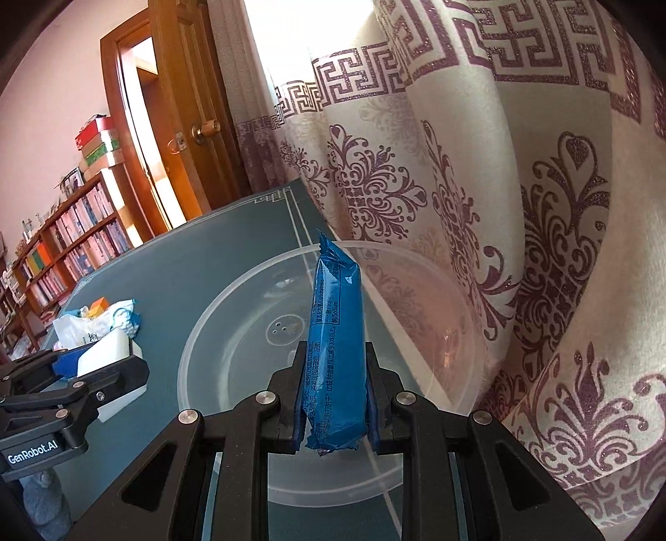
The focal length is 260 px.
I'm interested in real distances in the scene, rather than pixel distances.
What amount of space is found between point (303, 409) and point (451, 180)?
117mm

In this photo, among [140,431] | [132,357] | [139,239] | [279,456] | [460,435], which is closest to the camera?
[460,435]

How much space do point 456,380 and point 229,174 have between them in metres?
0.908

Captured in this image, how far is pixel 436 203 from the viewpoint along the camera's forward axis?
192mm

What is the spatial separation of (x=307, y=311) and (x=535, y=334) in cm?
19.0

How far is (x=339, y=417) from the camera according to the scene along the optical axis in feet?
0.251

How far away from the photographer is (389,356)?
18.5 centimetres

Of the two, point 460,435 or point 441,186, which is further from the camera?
point 441,186

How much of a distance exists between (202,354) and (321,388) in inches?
6.04

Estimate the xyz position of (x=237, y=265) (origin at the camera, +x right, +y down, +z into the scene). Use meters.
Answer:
(-0.132, -0.023, 0.336)

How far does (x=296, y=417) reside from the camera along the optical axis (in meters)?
0.073

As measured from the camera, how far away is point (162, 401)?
18.3 cm

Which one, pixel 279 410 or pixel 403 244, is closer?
pixel 279 410

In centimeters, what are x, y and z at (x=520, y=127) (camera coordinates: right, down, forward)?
(8.6, -7.1, 7.7)

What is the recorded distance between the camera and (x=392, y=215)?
0.241 m

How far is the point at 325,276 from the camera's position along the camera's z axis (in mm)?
111

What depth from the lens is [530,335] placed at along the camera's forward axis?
0.124 m

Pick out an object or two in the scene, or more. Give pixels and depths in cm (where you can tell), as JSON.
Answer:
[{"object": "upright crinkled blue foil packet", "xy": [336, 346], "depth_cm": 9.2}, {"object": "clear round plastic bowl", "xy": [233, 333]}]
